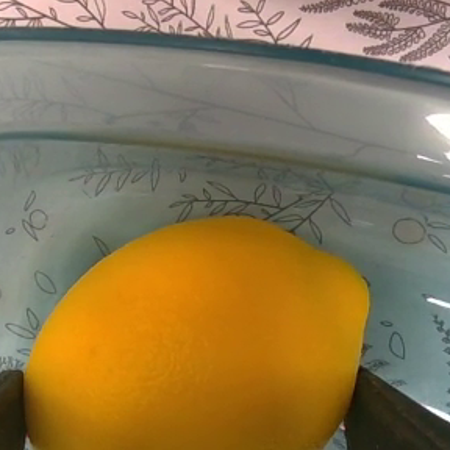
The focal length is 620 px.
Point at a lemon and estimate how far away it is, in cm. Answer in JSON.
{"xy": [189, 371], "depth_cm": 12.1}
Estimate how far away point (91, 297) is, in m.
0.132
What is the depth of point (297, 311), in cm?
12.7
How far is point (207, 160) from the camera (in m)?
0.167
